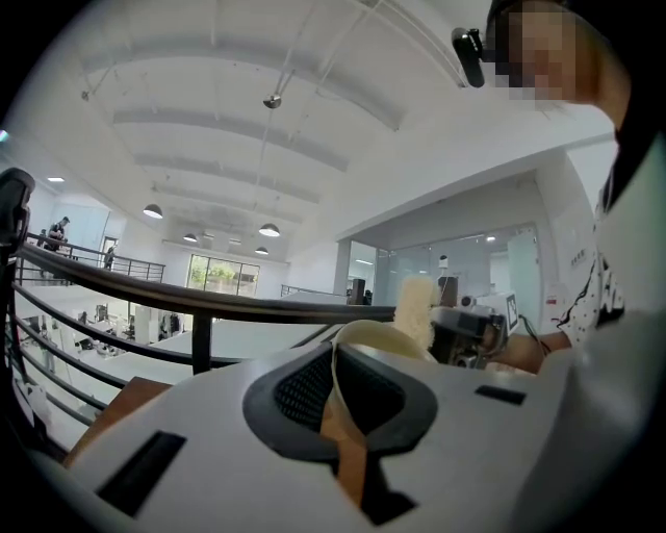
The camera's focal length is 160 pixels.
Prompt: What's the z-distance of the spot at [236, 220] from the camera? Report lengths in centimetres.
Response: Estimated at 556.6 centimetres.

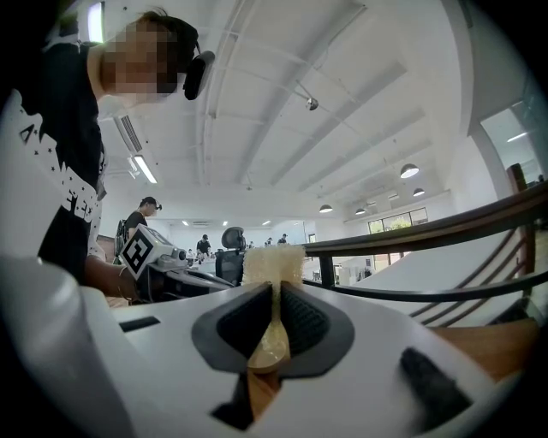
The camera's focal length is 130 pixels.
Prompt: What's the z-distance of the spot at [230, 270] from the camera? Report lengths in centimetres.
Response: Estimated at 100.0 centimetres.

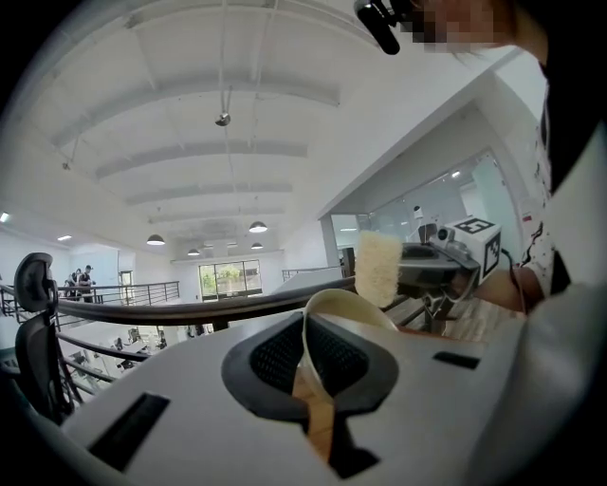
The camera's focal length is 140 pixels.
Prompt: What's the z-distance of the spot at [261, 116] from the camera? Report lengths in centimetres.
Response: Estimated at 207.7 centimetres.

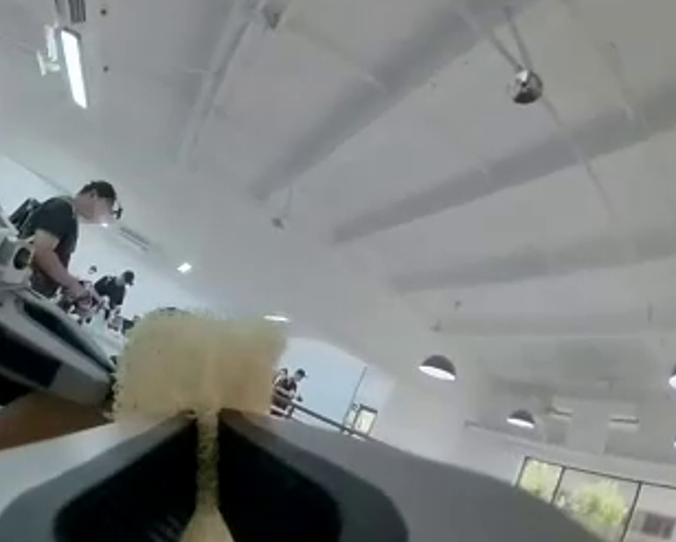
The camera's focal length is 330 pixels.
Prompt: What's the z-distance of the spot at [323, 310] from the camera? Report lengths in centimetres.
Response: Estimated at 563.5 centimetres.

